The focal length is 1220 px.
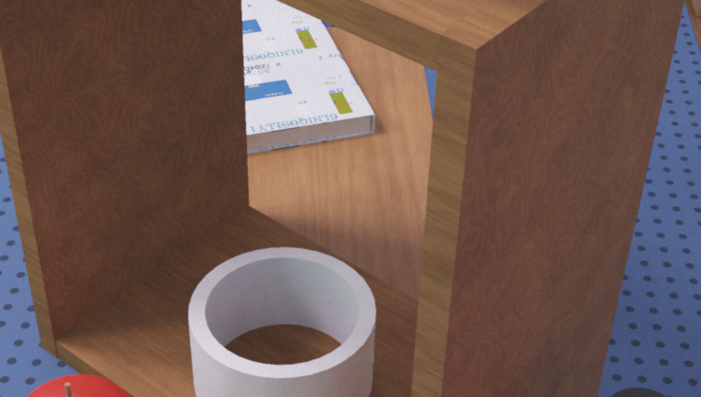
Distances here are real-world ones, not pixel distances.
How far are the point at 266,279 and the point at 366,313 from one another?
0.216 feet

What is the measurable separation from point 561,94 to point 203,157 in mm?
305

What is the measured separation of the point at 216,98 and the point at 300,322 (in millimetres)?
131

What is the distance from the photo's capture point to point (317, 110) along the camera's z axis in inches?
32.00

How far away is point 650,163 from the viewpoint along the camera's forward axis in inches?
31.61

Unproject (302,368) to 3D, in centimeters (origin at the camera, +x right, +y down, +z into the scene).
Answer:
(-2.2, 7.9, 56.8)

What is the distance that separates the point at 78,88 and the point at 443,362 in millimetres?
244

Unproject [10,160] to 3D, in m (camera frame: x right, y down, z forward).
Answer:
(-0.161, -0.018, 0.577)

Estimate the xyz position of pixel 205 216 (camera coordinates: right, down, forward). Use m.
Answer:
(-0.084, 0.010, 0.706)

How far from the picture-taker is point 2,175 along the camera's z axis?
0.777 m

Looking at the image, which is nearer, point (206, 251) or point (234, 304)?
point (234, 304)

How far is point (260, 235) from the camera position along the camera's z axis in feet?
2.348

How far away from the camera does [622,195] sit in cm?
51.7

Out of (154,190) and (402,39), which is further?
(154,190)

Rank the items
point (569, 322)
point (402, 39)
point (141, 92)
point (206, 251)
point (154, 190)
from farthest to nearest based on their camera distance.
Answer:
point (206, 251), point (154, 190), point (141, 92), point (569, 322), point (402, 39)

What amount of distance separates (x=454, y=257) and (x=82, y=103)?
0.253m

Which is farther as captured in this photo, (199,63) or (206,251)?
(206,251)

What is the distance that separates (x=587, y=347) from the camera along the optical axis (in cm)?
56.9

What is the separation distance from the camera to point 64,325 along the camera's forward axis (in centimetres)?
64.5

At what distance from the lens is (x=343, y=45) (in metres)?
0.908

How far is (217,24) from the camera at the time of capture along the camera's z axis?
642 millimetres

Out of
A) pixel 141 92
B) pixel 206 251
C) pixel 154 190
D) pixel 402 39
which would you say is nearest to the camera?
pixel 402 39

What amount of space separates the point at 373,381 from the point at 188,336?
0.103 meters
